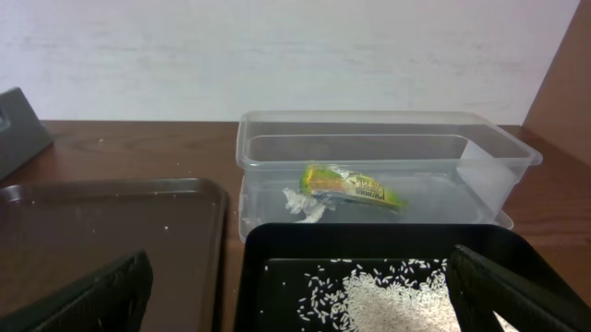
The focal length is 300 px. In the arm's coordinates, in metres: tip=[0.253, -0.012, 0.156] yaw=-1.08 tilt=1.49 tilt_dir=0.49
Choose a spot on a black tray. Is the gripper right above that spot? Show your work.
Black tray: at (288, 247)
Where the gripper would land: below the picture
Offset right in the picture ~ -0.004 m
Offset up in the picture ~ 0.158 m
Picture right, in the arm's axes = (cos(yaw), sin(yaw)) = (cos(-1.08), sin(-1.08)) = (0.471, -0.882)
Picture up, in the arm's axes = (-sin(yaw), cos(yaw)) = (0.882, 0.471)
Move = offset right * picture right + offset up * picture up = -0.004 * (0.471, -0.882) + 0.158 * (0.882, 0.471) = (0.137, 0.078) m
Goal = tip + move = (0.253, -0.012) + (0.137, 0.078) = (0.390, 0.066) m
Distance to move = sqrt(0.137**2 + 0.078**2) = 0.158 m
Lined up (within 0.02 m)? 0.158 >= 0.02, so no
